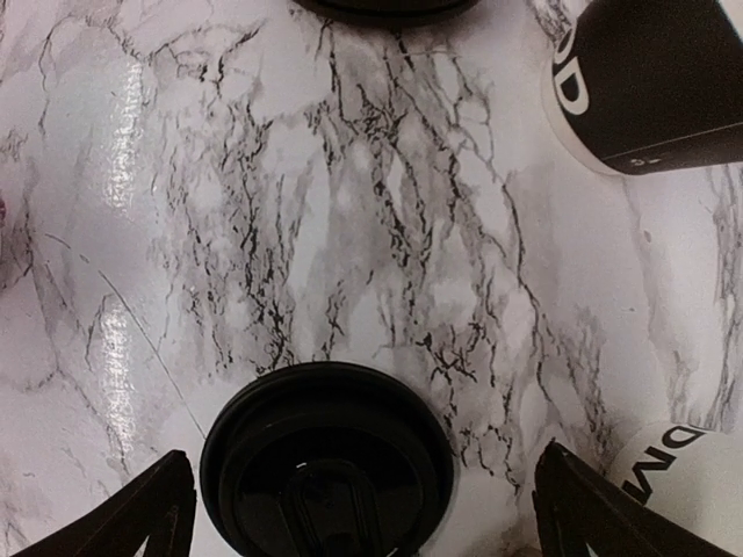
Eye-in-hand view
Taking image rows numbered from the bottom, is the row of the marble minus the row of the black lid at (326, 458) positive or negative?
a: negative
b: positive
b
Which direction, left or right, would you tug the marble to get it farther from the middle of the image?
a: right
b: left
b
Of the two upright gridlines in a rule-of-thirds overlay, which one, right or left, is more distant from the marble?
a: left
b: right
b
